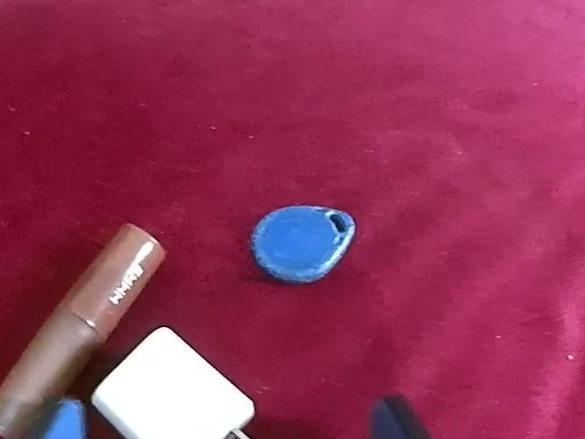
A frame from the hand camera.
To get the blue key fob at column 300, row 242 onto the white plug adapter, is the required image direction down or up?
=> down
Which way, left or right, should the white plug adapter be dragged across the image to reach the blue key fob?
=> right
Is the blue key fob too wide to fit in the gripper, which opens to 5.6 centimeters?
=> no
